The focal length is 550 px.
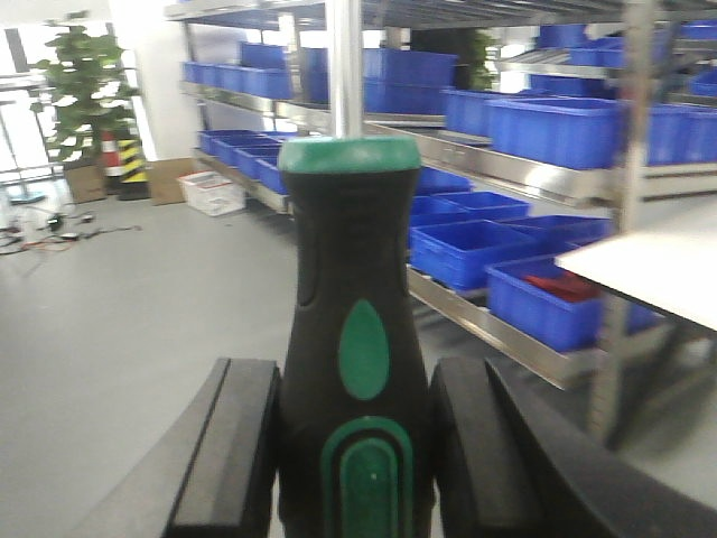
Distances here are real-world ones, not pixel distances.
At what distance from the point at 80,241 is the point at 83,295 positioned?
2.902 ft

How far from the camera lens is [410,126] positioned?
7.219ft

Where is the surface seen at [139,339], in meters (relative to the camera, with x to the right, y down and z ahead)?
(-0.963, 0.382, 2.468)

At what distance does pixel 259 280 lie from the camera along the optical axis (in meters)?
2.952

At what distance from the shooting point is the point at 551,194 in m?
1.424

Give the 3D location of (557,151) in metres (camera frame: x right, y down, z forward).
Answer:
(0.509, -0.257, 1.419)

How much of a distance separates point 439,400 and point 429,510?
0.023 metres

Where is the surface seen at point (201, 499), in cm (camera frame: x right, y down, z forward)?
(-2.1, 3.3, 7.5)

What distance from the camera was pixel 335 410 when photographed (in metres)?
0.099

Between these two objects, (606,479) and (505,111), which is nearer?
(606,479)

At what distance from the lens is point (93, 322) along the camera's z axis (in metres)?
2.631

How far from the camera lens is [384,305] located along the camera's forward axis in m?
0.103

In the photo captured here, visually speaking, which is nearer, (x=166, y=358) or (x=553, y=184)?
(x=553, y=184)

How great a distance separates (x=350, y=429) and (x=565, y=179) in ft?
4.614

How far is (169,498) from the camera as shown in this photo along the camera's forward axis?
0.242 feet

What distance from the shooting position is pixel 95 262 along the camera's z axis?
10.866 feet

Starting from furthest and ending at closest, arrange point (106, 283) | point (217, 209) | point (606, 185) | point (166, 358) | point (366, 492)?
point (217, 209)
point (106, 283)
point (166, 358)
point (606, 185)
point (366, 492)

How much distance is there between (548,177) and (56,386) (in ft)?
6.395

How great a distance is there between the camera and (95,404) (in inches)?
80.85

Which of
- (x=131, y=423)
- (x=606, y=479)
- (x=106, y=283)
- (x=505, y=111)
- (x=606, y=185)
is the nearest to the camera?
(x=606, y=479)

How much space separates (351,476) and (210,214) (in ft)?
13.349
